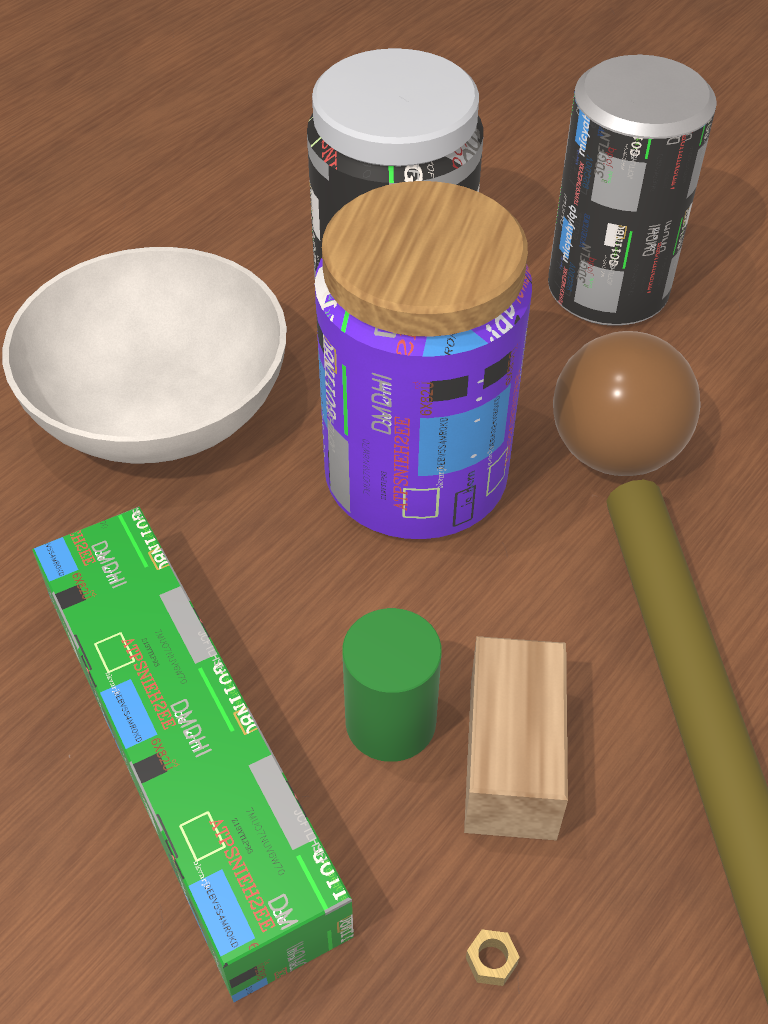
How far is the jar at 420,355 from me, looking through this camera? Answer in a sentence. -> From the lens, the jar at 420,355 is about 450 mm away.
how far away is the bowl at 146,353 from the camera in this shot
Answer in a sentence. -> Along the camera's viewing axis, the bowl at 146,353 is 615 mm out.
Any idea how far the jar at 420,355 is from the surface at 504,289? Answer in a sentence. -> The real-world distance between the jar at 420,355 and the surface at 504,289 is approximately 40 mm.
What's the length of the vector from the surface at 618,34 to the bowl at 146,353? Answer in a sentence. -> As the crow flies, the surface at 618,34 to the bowl at 146,353 is 426 mm.
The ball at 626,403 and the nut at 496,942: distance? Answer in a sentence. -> A straight line from the ball at 626,403 to the nut at 496,942 would be 231 mm long.
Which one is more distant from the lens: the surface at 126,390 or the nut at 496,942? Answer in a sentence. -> For the surface at 126,390 versus the nut at 496,942, the deeper object is the surface at 126,390.
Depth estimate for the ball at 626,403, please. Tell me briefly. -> The ball at 626,403 is at a depth of 521 mm.
